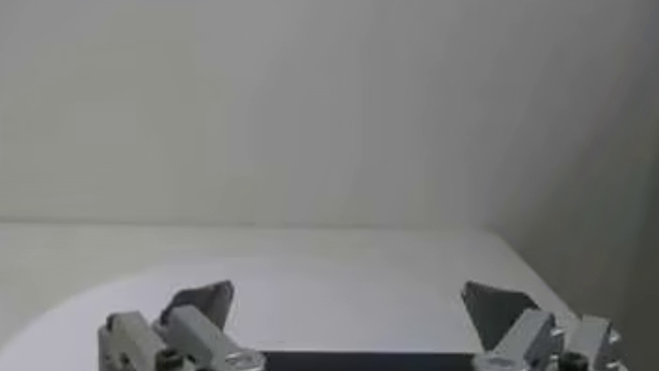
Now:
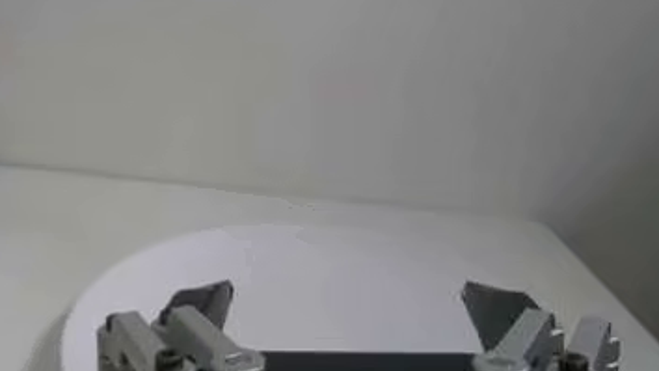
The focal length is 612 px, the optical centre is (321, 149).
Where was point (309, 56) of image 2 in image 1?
[244, 84]
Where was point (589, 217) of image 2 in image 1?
[539, 222]
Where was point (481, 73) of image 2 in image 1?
[417, 88]
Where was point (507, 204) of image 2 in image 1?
[456, 216]
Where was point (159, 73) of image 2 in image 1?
[91, 113]
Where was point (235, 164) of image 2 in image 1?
[178, 199]
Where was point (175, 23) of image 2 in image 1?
[104, 61]
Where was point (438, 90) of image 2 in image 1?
[376, 108]
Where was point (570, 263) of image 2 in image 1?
[519, 271]
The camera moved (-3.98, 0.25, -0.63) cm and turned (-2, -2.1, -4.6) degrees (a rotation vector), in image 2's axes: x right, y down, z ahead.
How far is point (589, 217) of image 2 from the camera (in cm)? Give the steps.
Same point in image 1: (539, 222)
Lens distortion: small
Without the rotation = (539, 222) rotated by (2, 2.1, 4.6) degrees = (558, 220)
Disparity in x = 558 - 589 = -31 px
Pixels from centre = 558 - 321 = 237 px
Depth = (focal length · move right - pixels from centre · move ahead) / disparity = (612 · (-3.98) - 237 · (-0.63)) / (-31) = (-2435.76 - (-149.31)) / (-31) = -2286.45 / (-31) = 73.8 cm
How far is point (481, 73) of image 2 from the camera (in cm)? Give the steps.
Same point in image 1: (417, 88)
Lens distortion: small
Without the rotation = (417, 88) rotated by (2, 2.1, 4.6) degrees = (446, 75)
Disparity in x = 446 - 481 = -35 px
Pixels from centre = 446 - 321 = 125 px
Depth = (focal length · move right - pixels from centre · move ahead) / disparity = (612 · (-3.98) - 125 · (-0.63)) / (-35) = (-2435.76 - (-78.75)) / (-35) = -2357.01 / (-35) = 67.3 cm
